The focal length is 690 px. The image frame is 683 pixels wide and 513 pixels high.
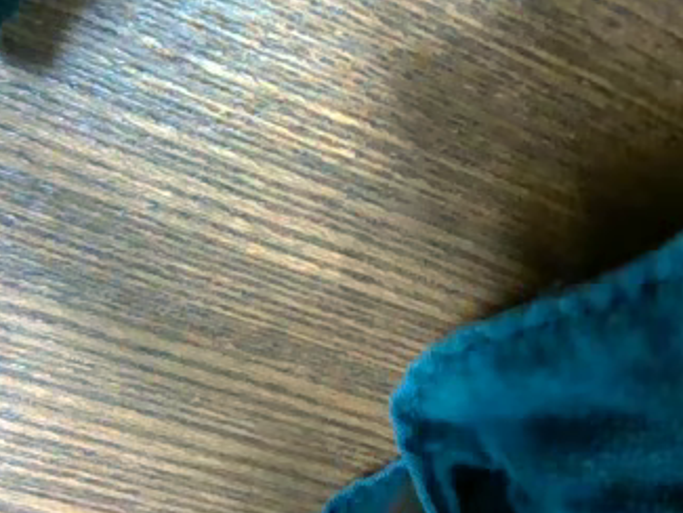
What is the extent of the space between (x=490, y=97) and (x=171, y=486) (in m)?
0.070

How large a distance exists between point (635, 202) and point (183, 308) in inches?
2.24

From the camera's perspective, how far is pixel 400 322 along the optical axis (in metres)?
0.087

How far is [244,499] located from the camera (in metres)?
0.101

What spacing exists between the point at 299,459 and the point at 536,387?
3.6cm

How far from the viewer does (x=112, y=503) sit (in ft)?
0.338

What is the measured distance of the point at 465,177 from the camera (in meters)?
0.079

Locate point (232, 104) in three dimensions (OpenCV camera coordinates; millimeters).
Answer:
(-12, -17, 78)

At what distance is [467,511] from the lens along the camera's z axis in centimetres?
7.7

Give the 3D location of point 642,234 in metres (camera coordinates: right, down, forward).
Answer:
(0.037, -0.003, 0.079)

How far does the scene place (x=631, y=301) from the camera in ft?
0.255

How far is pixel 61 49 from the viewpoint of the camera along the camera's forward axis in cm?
7.7

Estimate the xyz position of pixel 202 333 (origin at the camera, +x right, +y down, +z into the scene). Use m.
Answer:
(-0.017, 0.010, 0.090)

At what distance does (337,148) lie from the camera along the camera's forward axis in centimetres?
7.9

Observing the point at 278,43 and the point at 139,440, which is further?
the point at 139,440

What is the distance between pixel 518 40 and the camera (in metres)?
0.072

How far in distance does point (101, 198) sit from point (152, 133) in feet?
0.034

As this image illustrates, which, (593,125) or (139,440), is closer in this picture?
(593,125)

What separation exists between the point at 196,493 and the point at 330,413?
0.024 meters

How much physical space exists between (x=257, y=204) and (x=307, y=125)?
11mm
